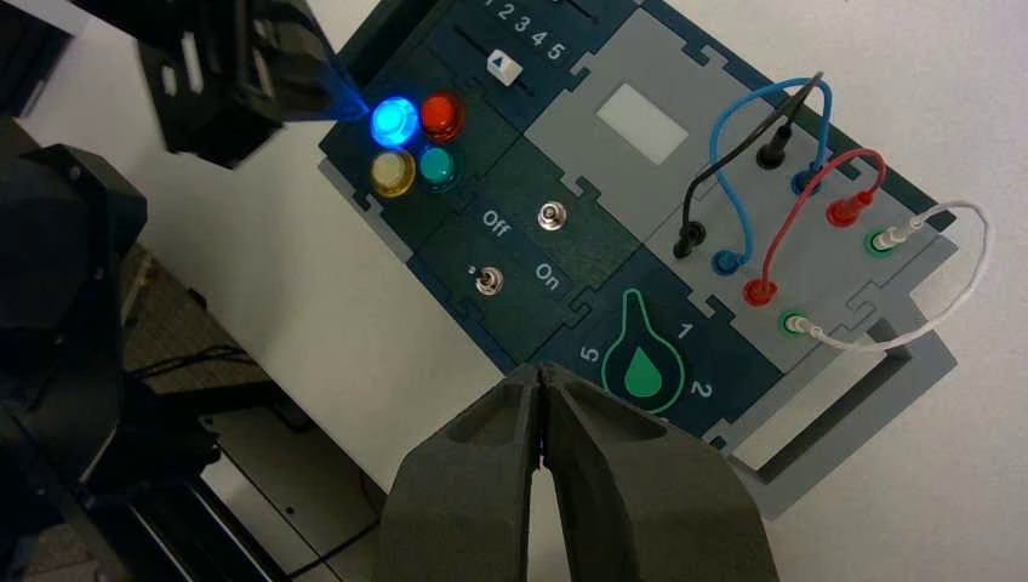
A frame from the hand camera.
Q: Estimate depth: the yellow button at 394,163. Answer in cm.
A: 32.7
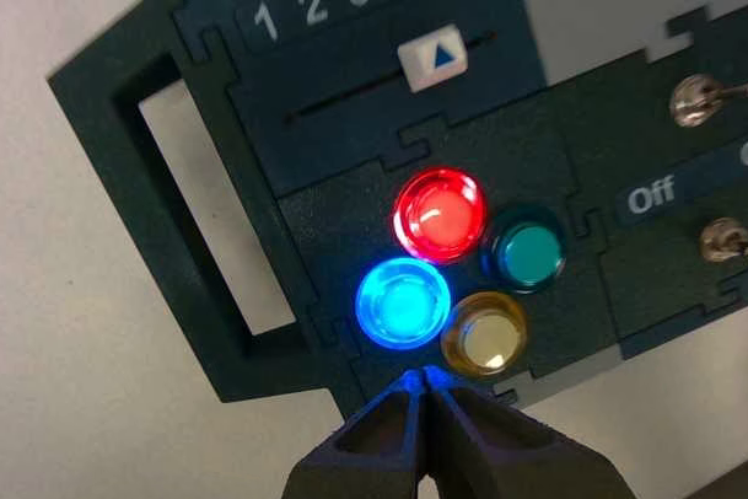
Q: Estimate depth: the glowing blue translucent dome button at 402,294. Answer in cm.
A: 18.0
